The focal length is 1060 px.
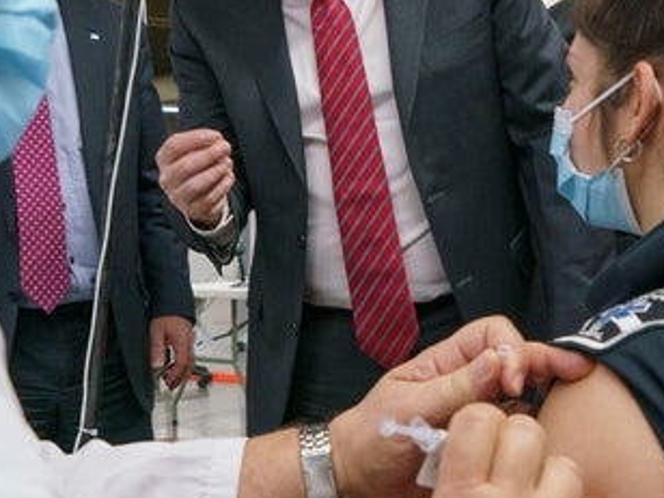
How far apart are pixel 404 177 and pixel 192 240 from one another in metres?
0.40

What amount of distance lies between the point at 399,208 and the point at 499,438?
103 cm

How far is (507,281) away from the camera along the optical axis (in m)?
1.76

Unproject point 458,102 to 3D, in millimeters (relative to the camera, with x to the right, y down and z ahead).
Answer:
(204, -240, 1744)

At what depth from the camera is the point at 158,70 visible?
1106cm

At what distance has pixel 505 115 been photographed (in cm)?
179

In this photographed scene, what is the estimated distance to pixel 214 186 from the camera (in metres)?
1.53

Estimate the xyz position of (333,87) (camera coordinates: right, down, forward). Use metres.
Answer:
(0.00, -0.27, 1.76)

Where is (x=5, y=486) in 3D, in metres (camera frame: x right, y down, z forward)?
(-0.14, 0.10, 0.46)

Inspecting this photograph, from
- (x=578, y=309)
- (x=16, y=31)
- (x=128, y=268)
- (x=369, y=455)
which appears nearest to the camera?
(x=16, y=31)

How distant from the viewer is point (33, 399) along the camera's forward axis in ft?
6.41

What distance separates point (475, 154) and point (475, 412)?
3.37ft

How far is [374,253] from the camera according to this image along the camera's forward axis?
1.72m

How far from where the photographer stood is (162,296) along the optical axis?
2.24 m

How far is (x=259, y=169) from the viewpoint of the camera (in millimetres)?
1812

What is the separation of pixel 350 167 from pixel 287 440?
0.75 m

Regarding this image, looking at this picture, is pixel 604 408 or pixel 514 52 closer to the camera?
pixel 604 408

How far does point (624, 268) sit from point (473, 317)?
2.13ft

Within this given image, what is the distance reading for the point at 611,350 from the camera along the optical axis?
89cm

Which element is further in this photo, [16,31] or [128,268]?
[128,268]

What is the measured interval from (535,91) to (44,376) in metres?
1.02

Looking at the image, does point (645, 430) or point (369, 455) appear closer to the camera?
point (645, 430)

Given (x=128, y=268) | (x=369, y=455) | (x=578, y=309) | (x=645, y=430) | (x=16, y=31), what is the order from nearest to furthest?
(x=16, y=31)
(x=645, y=430)
(x=369, y=455)
(x=578, y=309)
(x=128, y=268)
